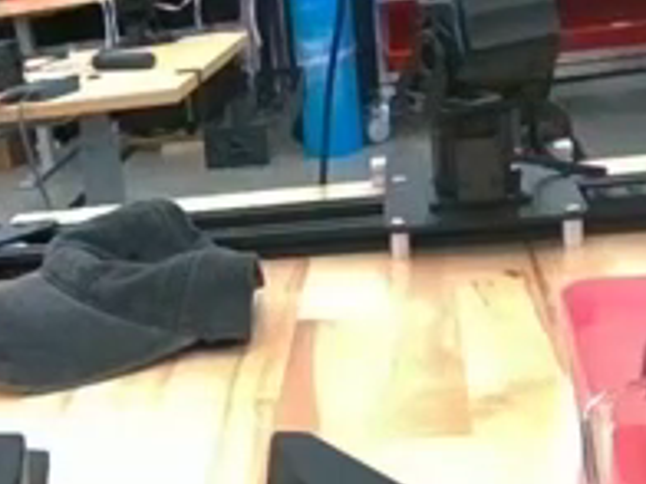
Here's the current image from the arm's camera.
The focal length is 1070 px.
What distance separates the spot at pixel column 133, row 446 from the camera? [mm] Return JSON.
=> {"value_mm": 529}
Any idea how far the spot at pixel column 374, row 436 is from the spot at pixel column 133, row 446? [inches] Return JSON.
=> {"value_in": 4.6}
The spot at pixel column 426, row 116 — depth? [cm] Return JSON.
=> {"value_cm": 76.1}
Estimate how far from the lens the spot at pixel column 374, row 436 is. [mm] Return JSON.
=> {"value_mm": 522}
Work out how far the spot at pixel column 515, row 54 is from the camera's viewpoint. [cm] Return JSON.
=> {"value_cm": 71.6}
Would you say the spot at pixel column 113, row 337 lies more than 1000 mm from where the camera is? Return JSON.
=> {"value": false}
